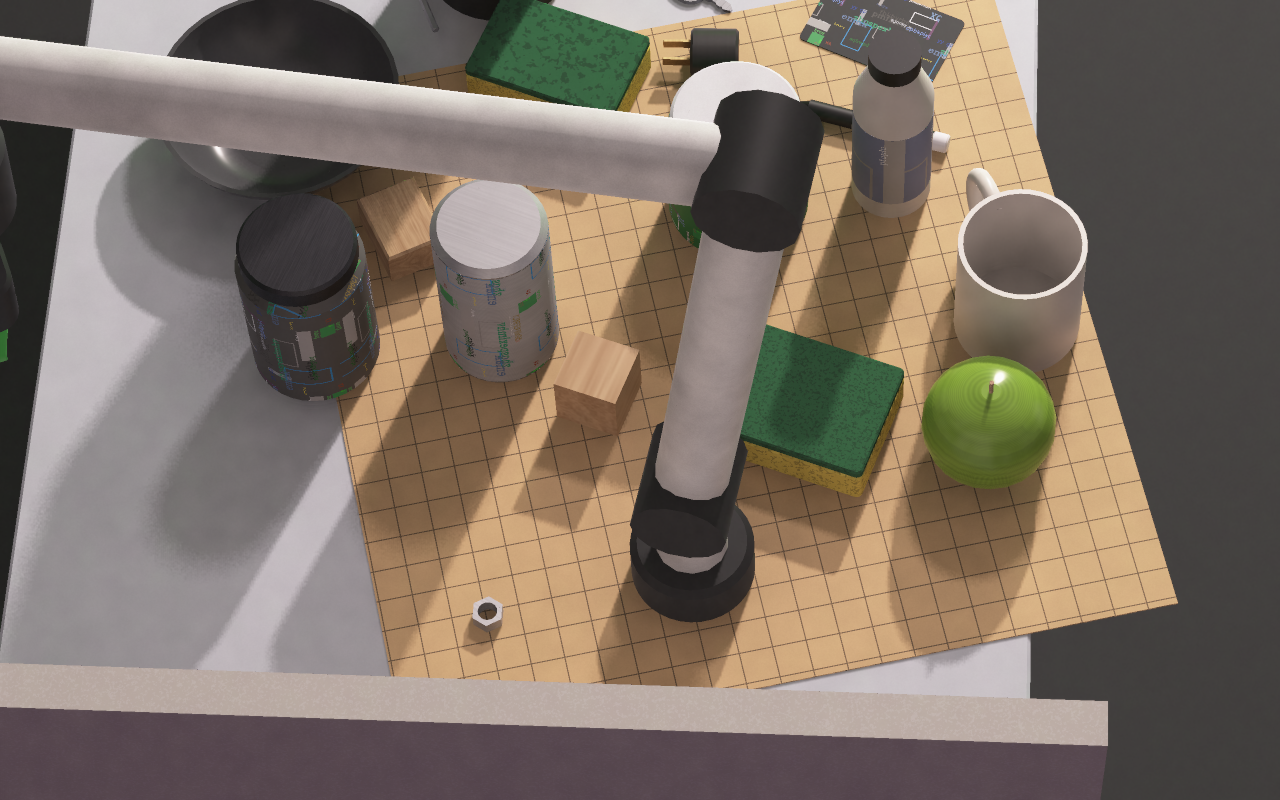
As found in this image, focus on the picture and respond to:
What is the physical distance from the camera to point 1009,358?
242.9 centimetres

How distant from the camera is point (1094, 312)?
3.407m

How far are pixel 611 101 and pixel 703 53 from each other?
0.218 feet

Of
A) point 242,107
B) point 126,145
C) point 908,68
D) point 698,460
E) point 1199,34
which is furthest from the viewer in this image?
point 1199,34

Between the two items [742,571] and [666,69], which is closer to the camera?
[742,571]

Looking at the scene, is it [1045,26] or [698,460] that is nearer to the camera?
[698,460]

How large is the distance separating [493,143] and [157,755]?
38.5 centimetres

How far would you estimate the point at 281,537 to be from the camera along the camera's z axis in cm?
240.9

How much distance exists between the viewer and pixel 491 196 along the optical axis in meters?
2.371

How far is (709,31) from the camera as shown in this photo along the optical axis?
2.540 metres

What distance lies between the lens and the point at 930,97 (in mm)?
2420

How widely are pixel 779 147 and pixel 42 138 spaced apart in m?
1.634

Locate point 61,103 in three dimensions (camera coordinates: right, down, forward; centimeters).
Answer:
(-28.1, -14.4, 207.1)

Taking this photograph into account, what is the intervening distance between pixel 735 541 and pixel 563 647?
0.369ft

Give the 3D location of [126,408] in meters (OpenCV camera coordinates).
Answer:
(-0.295, 0.005, 2.455)

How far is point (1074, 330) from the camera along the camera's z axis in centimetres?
243.6

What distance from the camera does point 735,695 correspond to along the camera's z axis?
1.739m

